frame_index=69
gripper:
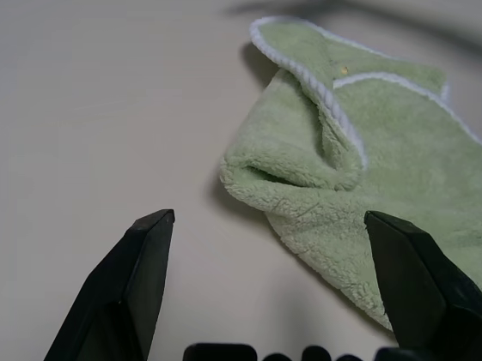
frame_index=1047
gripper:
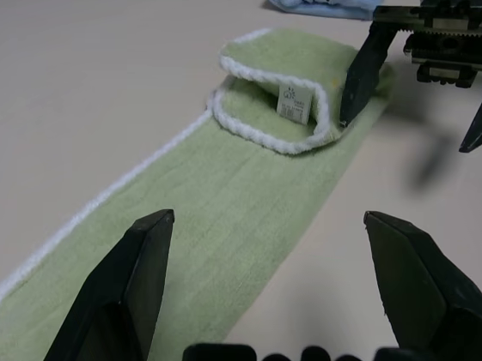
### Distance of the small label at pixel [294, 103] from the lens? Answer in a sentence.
In camera coordinates, the small label at pixel [294, 103] has a depth of 253 mm.

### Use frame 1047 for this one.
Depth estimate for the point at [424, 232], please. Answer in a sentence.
Measured from the camera, the point at [424, 232] is 98 mm away.

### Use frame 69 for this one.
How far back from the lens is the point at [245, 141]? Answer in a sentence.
Along the camera's viewing axis, the point at [245, 141] is 203 mm out.

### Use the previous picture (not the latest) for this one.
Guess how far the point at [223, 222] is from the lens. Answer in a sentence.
The camera's distance to the point at [223, 222] comes out to 200 mm.

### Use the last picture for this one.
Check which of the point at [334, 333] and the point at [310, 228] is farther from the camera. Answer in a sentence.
Between the point at [334, 333] and the point at [310, 228], the more distant from the lens is the point at [310, 228].

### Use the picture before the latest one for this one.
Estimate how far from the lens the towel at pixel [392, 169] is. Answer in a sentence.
From the look of it, the towel at pixel [392, 169] is 235 mm from the camera.

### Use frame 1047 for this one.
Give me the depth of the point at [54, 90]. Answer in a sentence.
In camera coordinates, the point at [54, 90] has a depth of 329 mm.

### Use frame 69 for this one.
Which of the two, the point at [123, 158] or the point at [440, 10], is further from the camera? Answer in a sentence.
Of the two, the point at [123, 158] and the point at [440, 10], the farther is the point at [440, 10].

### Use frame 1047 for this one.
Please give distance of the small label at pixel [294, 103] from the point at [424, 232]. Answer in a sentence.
The vector from the small label at pixel [294, 103] to the point at [424, 232] has a length of 171 mm.

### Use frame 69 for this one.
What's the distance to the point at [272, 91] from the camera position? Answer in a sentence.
The point at [272, 91] sits 266 mm from the camera.

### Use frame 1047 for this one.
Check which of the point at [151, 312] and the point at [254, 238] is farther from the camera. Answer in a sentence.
Seen from the camera, of the point at [151, 312] and the point at [254, 238] the further one is the point at [254, 238].

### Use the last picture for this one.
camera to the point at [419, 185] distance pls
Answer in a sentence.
Measured from the camera, the point at [419, 185] is 233 mm away.

